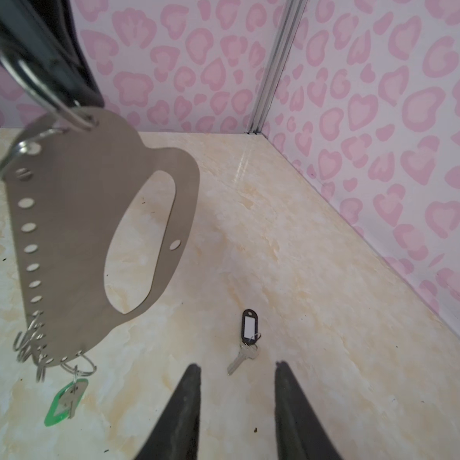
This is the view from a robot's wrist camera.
**Question:** In a mirror-image copy of this photo, is the black oblong plastic tag at pixel (250, 334) to the left or right of the green-tagged key at pixel (66, 399)?
**Answer:** left

**Question:** A tight bounding box around the green-tagged key at pixel (66, 399) must grow to also include the black oblong plastic tag at pixel (250, 334). Which side edge has to be pushed outward, the left or right one?
**Answer:** right

